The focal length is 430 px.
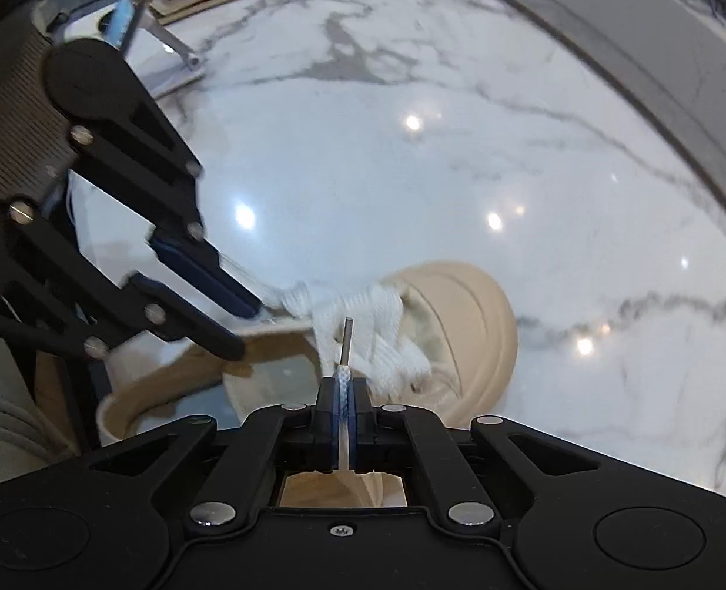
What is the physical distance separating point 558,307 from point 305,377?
0.197 metres

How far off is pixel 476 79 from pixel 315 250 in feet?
0.858

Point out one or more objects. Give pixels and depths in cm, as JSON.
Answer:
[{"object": "shoe", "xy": [470, 310], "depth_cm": 23.1}, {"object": "aglet", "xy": [345, 342], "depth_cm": 19.0}]

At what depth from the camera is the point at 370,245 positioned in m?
0.319

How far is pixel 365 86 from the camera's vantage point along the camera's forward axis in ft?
1.300

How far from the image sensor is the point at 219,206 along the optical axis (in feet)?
1.086

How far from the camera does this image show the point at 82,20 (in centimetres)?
49.0

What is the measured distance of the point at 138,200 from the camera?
15.2 centimetres

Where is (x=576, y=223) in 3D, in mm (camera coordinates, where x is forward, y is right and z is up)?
(334, 179, 58)

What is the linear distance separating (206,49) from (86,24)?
0.279 meters

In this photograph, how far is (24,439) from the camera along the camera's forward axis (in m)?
0.189

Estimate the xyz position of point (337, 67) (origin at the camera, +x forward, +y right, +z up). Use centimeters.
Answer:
(41.0, -2.5, 23.4)

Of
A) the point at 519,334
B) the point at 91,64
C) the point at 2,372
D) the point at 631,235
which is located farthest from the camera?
the point at 631,235

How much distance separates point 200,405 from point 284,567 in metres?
0.204

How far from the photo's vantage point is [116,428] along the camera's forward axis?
0.573ft

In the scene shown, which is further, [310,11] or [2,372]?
[310,11]

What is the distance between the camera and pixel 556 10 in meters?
1.246

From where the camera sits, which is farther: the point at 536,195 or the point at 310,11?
the point at 310,11
